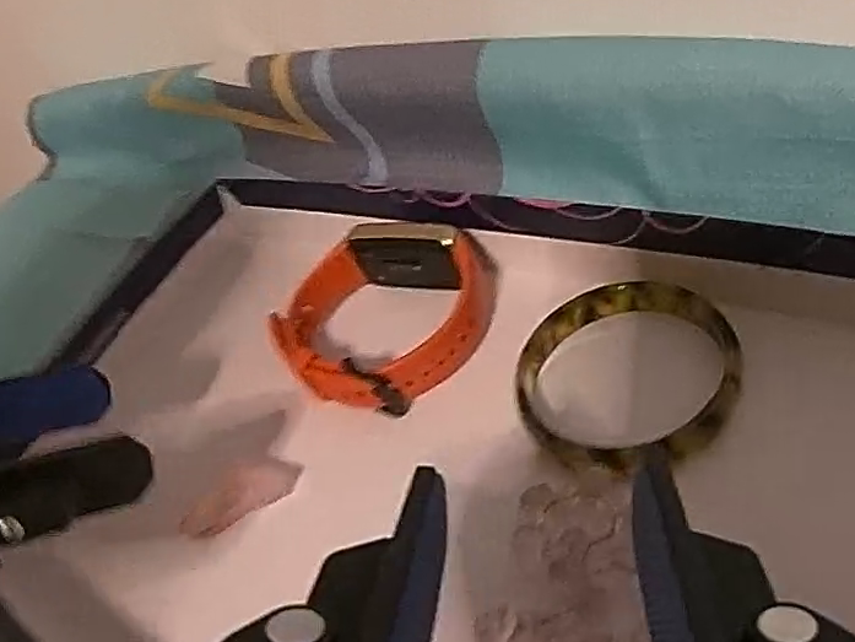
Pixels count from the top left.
The span of the orange watch @ 383,254 from edge to edge is 6.9 cm.
